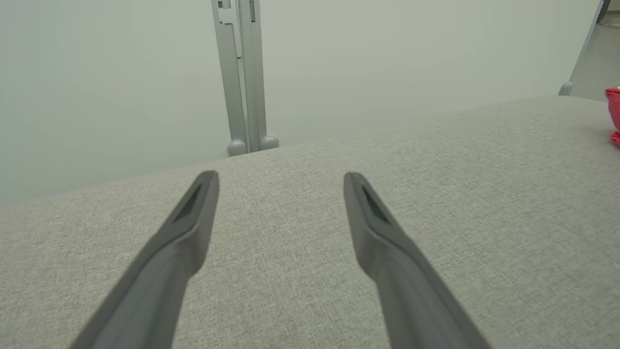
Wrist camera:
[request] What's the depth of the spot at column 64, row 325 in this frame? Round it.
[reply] About 16cm from the camera.
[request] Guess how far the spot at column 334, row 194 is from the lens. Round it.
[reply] 27cm.
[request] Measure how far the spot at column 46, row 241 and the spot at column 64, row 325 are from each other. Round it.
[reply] I get 9cm.
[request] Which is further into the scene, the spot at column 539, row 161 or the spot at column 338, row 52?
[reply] That would be the spot at column 338, row 52.
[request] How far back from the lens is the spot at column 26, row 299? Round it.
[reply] Maybe 17cm.
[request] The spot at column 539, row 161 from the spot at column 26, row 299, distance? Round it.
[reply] Around 44cm, point to point.
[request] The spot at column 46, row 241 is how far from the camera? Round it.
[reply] 22cm from the camera.
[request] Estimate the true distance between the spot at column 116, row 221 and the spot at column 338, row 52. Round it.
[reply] That's roughly 53cm.
